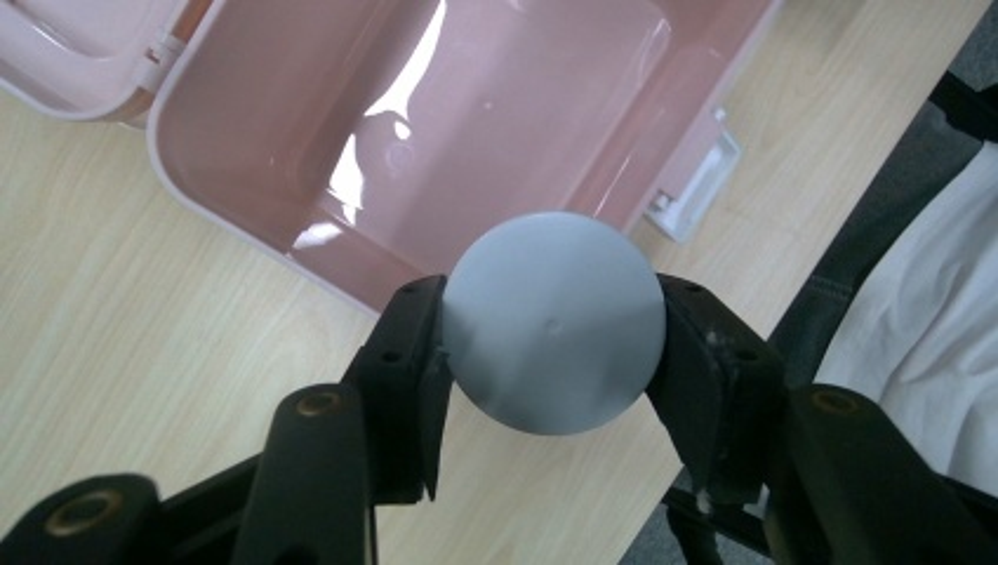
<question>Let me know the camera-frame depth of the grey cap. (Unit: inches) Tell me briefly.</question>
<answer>Estimated at 3.5 inches.</answer>
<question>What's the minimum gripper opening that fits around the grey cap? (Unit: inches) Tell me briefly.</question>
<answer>Best guess: 1.5 inches.</answer>
